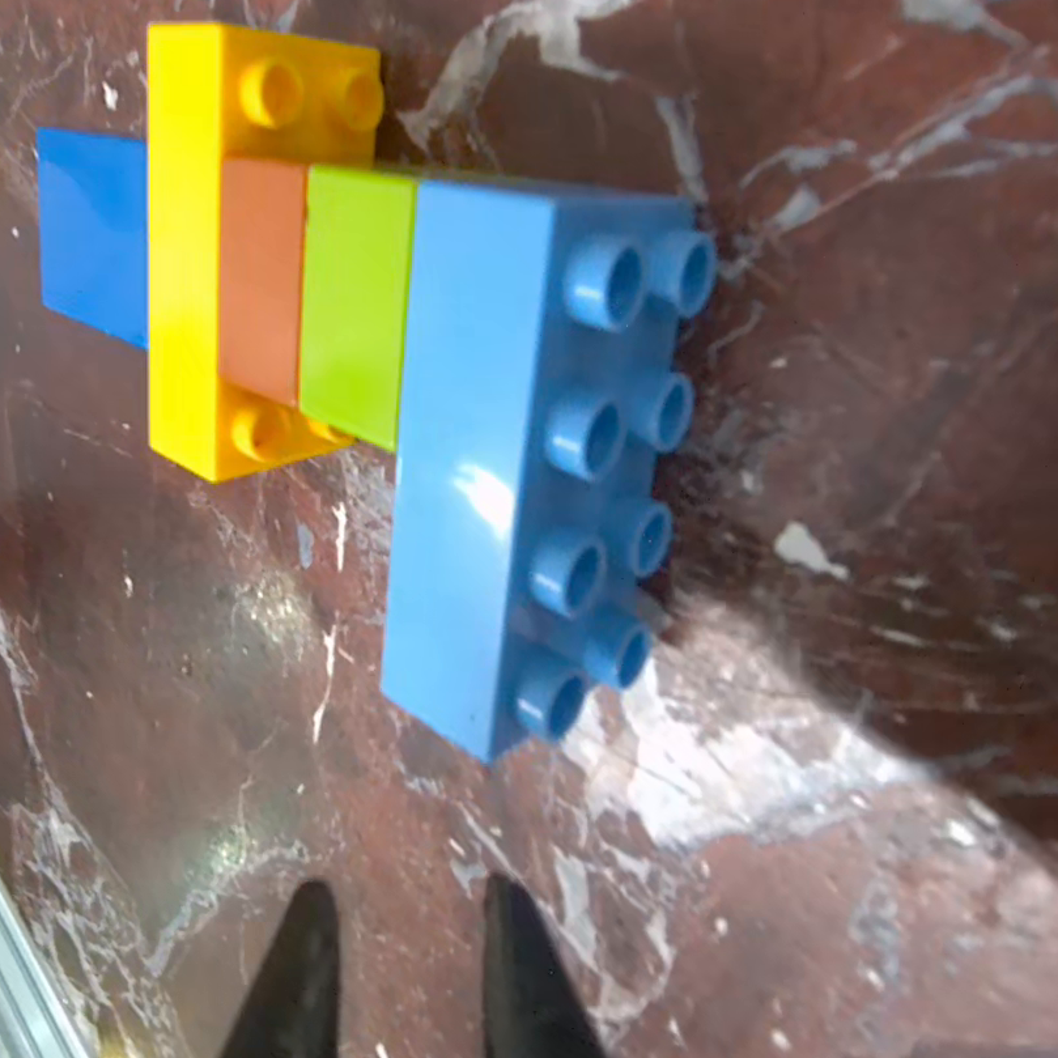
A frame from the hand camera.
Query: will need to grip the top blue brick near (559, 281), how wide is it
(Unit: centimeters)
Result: about 3.2 centimeters
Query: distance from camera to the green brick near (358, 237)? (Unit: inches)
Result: about 4.3 inches
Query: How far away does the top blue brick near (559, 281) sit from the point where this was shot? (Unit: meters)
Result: about 0.093 meters
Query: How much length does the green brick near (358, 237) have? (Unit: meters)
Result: about 0.032 meters
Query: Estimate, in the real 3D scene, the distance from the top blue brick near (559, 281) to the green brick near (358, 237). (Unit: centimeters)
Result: about 2.9 centimeters
